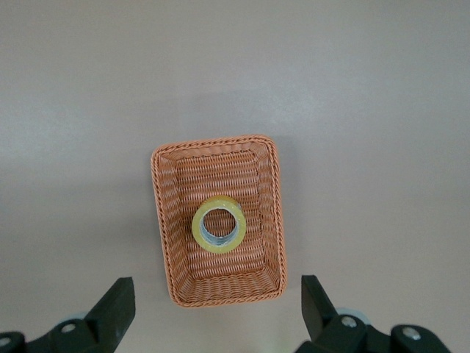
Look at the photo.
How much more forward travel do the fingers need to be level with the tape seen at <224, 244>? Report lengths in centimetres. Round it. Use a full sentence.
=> Measured along the approach axis, the fingertips are short of the tape seen at <224, 244> by 40 cm.
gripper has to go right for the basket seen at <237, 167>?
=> Yes.
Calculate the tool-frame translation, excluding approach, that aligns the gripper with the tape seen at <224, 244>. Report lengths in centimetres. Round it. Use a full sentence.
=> The alignment correction needed for the tape seen at <224, 244> in the gripper's own frame is 1 cm left and 12 cm down.
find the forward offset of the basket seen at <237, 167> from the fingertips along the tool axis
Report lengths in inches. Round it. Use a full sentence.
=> Ignoring sideways offset, the basket seen at <237, 167> is ahead of the fingertips along the gripper's pointing direction by 18 in.
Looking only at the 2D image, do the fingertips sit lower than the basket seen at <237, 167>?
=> Yes.
